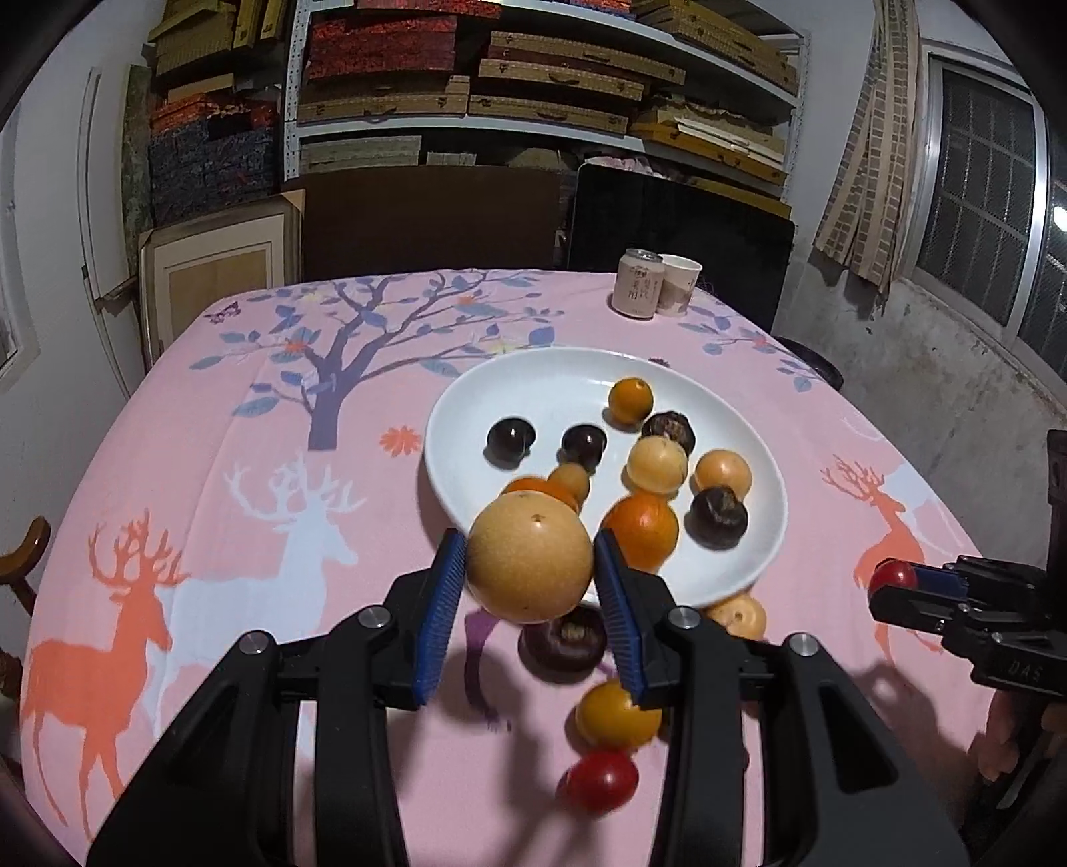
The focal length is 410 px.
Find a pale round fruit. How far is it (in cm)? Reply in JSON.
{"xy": [527, 546], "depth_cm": 10.7}
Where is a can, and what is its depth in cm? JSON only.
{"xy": [639, 281], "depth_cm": 51.0}
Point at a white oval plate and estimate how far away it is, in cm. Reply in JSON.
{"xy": [553, 387], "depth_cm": 35.2}
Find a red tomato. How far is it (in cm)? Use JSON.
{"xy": [601, 781], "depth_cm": 12.1}
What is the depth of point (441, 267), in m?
1.222
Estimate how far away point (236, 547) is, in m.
0.199
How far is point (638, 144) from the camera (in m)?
1.129
